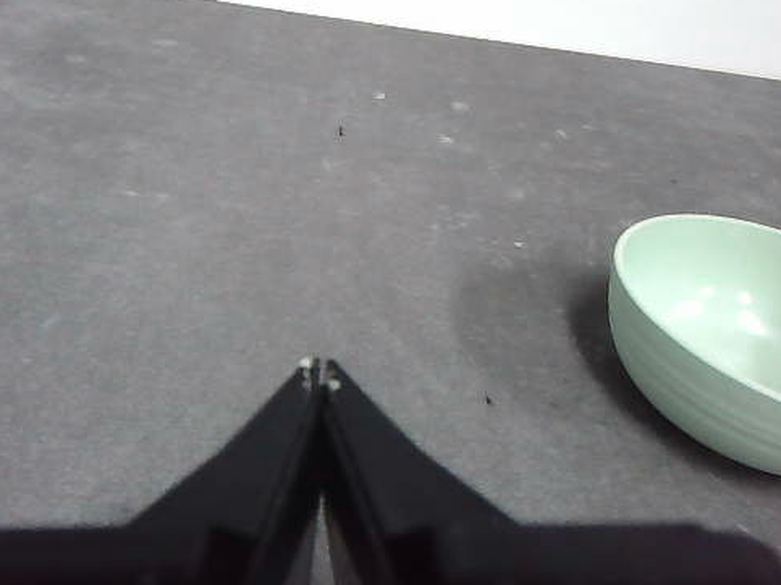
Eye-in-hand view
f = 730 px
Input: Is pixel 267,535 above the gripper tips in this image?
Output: No.
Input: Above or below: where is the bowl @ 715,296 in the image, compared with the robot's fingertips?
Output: The bowl @ 715,296 appears above the robot's fingertips in the image.
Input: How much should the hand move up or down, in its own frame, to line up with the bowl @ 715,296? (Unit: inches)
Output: Move 3.2 in down.
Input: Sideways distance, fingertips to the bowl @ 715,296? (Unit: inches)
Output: Roughly 7.6 in right for the bowl @ 715,296.
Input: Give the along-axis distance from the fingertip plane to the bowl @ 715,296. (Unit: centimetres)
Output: Looks like 21.2 cm.
